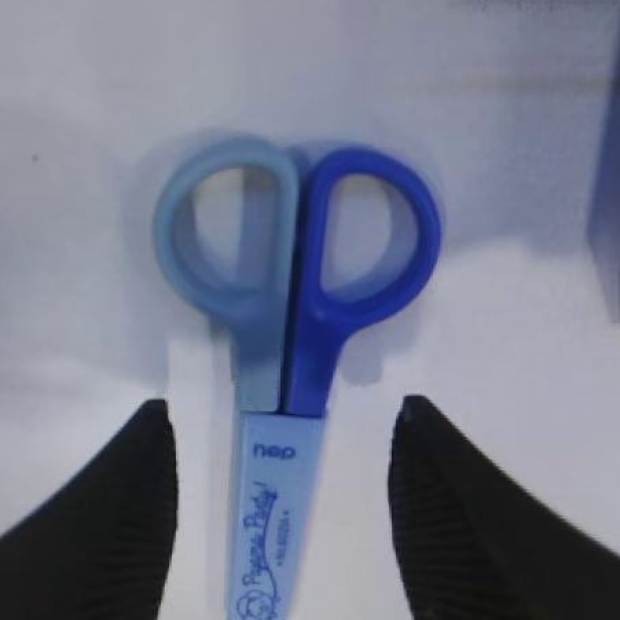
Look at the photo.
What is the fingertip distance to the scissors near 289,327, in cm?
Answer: 2.0
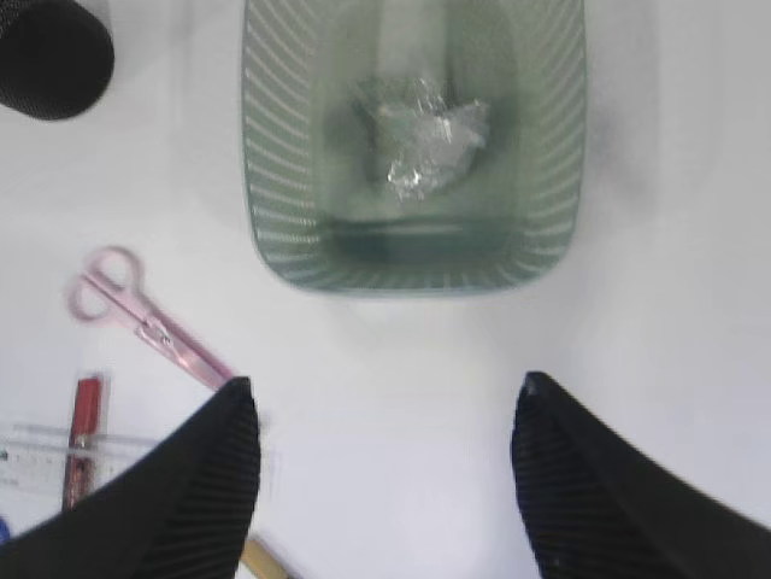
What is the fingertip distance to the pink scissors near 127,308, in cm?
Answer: 29.6
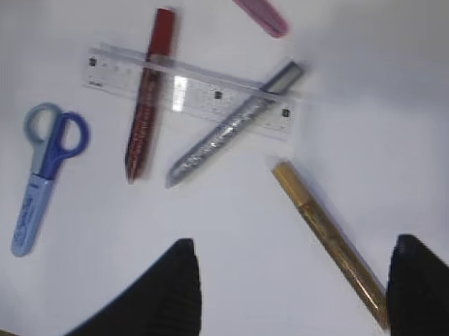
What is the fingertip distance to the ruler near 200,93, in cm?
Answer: 23.4
